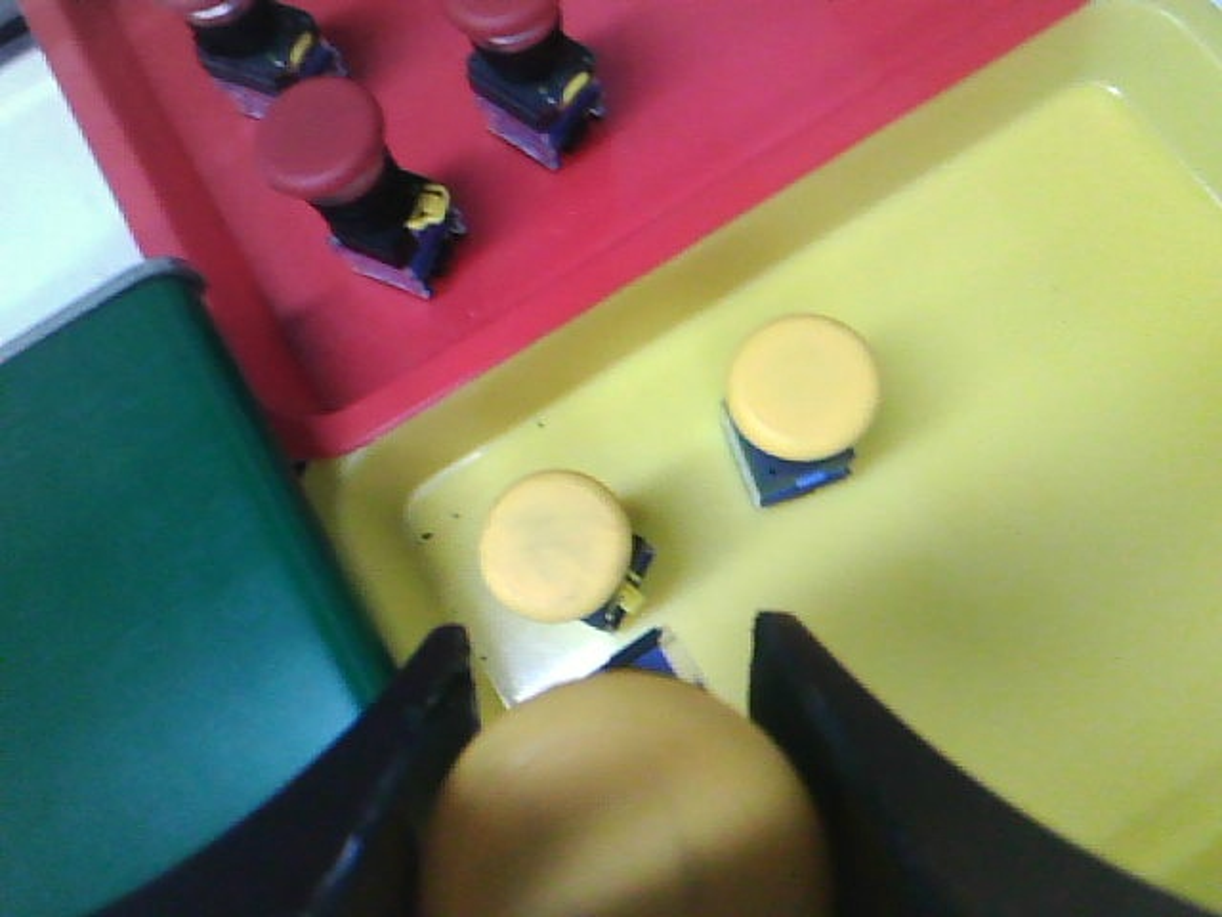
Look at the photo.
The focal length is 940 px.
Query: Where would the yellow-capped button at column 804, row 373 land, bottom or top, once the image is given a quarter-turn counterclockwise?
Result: top
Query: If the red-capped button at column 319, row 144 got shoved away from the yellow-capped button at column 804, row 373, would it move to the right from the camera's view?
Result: no
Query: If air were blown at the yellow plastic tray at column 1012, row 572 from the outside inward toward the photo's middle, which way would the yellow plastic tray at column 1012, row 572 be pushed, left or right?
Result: left
